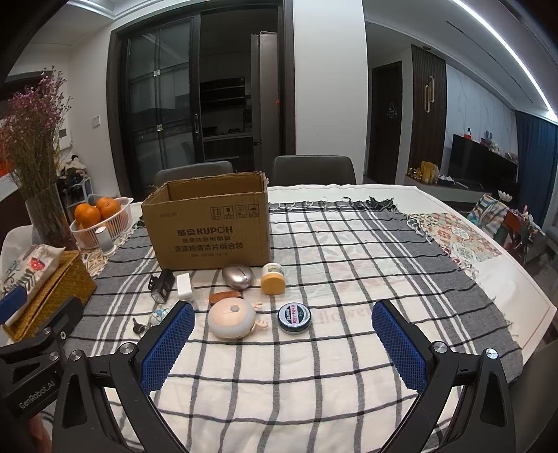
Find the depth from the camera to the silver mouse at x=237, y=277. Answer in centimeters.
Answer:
35.2 centimeters
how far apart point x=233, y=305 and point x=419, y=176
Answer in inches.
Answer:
112.1 inches
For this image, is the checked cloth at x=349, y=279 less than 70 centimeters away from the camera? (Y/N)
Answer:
Y
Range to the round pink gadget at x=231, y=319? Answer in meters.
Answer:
0.269 meters
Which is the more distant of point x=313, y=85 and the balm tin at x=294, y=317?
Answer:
point x=313, y=85
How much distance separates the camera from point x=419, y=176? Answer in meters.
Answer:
2.268 meters
